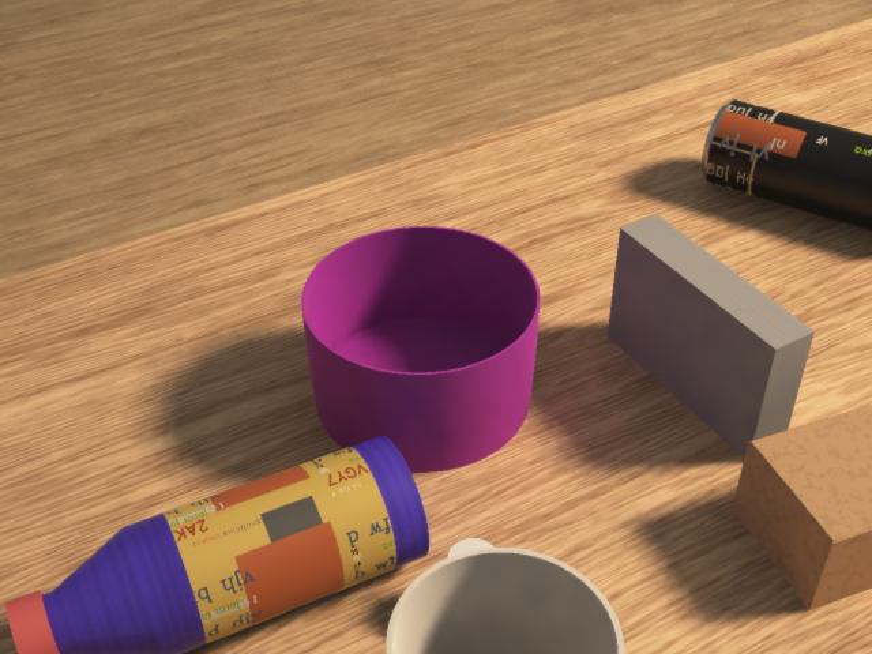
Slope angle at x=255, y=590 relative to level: 71 deg
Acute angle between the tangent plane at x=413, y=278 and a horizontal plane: 88 deg
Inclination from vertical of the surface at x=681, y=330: 0 deg
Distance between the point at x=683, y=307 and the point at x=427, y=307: 139 mm
